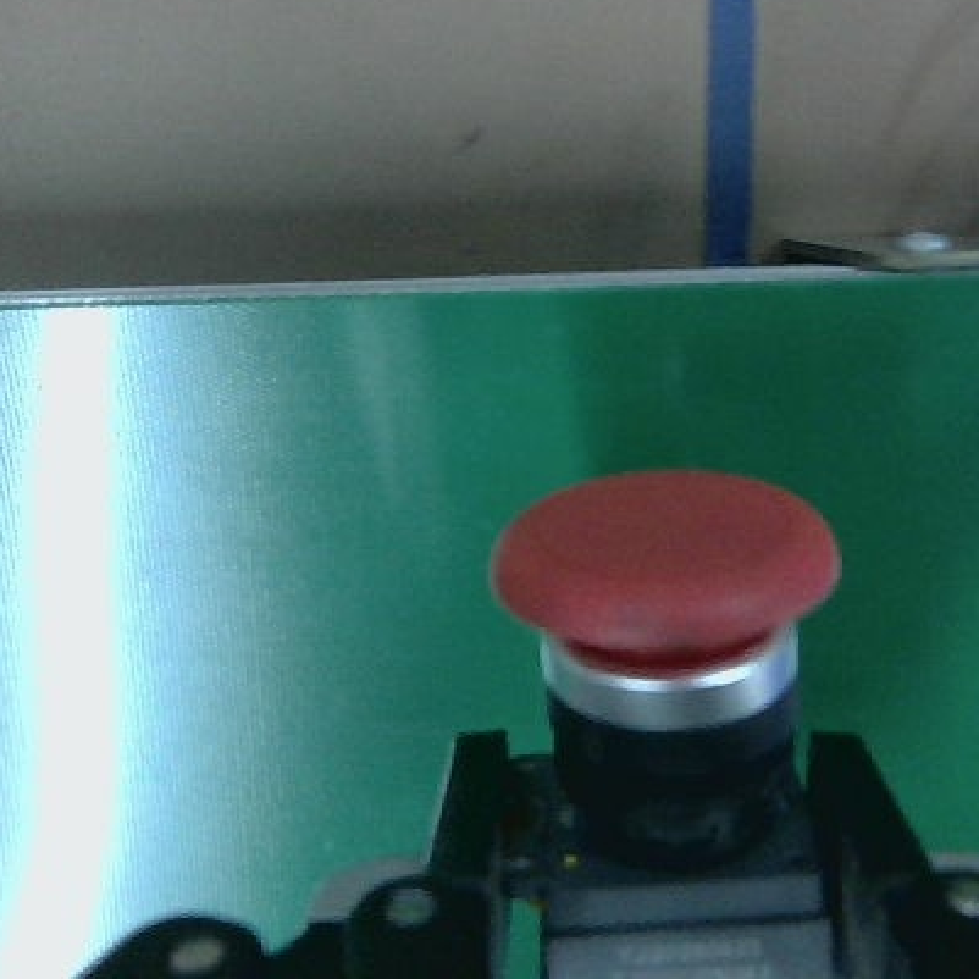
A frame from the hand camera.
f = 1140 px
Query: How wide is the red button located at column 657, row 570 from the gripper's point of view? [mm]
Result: Around 42 mm across.
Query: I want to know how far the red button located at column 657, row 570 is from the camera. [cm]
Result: 13.2 cm from the camera.
